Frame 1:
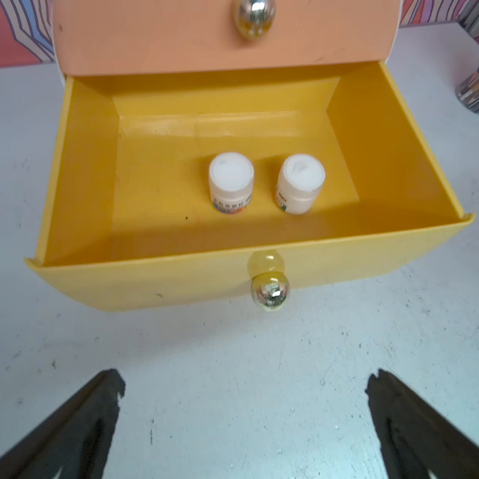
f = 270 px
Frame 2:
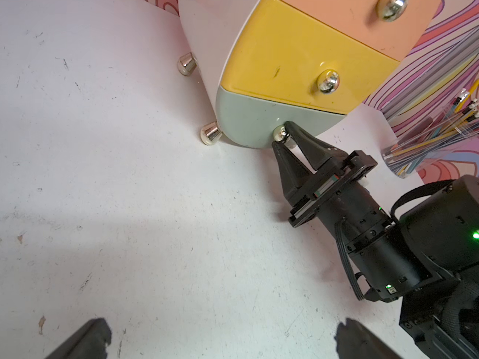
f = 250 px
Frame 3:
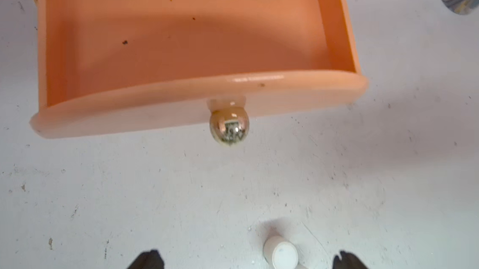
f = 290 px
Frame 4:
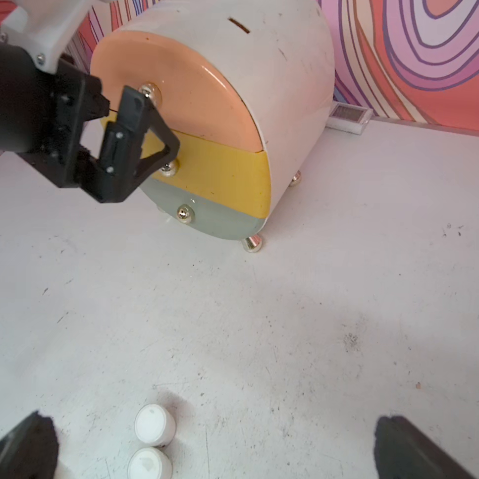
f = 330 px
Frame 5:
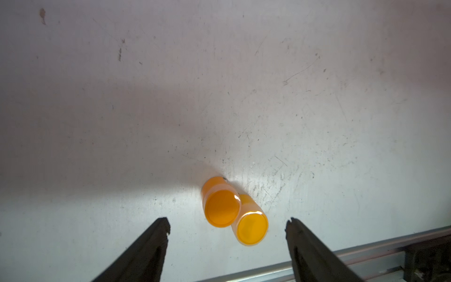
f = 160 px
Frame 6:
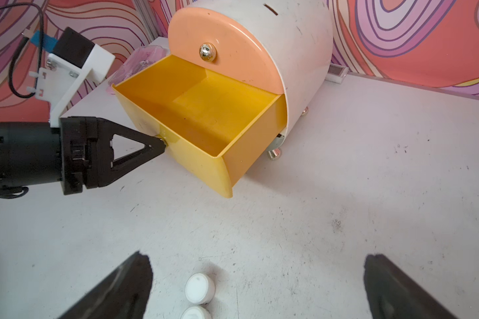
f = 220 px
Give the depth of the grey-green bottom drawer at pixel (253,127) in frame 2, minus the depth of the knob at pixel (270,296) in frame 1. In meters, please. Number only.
0.145
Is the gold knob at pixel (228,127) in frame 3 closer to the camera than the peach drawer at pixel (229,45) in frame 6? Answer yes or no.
yes
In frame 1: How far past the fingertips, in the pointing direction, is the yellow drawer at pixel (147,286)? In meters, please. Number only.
0.058
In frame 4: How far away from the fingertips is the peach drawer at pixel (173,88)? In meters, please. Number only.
0.284
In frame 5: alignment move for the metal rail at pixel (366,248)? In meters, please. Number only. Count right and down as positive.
(+0.199, +0.146)
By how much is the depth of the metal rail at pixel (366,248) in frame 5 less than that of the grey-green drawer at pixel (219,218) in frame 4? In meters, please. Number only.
0.181
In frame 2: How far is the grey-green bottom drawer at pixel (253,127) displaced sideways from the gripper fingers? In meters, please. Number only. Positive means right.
+0.039
